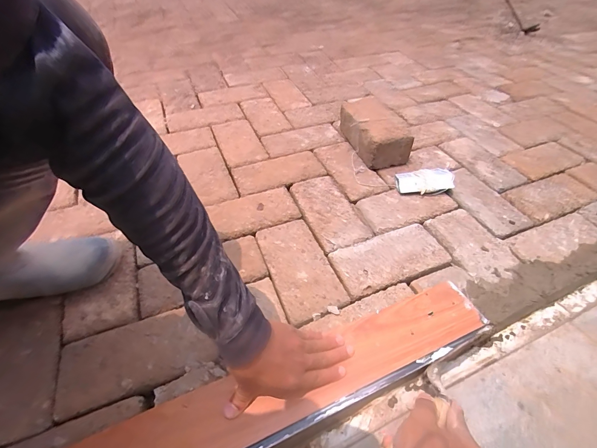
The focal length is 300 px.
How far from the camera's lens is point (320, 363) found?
1.264ft

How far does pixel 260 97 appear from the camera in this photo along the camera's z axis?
985mm

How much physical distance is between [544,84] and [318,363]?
124.4 cm

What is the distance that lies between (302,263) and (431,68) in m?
1.013

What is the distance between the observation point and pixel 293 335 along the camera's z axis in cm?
37.7

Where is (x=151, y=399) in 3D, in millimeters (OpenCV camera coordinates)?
(-195, 234, 407)

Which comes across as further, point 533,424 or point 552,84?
point 552,84

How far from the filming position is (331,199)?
655mm

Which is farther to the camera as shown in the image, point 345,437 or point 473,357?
point 473,357

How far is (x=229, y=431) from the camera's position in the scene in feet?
1.174

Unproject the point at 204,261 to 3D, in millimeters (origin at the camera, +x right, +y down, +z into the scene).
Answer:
(-85, 34, 281)

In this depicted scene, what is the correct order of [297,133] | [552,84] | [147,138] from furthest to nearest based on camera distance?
1. [552,84]
2. [297,133]
3. [147,138]

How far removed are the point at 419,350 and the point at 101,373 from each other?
1.437 ft

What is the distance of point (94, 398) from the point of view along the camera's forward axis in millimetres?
401

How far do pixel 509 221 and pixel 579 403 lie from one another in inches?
13.28

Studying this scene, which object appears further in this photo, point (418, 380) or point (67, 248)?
point (67, 248)

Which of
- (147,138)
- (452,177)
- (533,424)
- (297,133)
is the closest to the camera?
(147,138)

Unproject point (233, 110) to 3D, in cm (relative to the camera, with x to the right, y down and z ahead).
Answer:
(-19.1, -33.9, 93.4)

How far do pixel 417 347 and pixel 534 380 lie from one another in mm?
160

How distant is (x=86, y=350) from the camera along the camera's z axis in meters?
0.444

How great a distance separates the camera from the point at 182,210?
263 millimetres

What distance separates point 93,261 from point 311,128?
609mm

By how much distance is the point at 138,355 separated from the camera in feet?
1.424
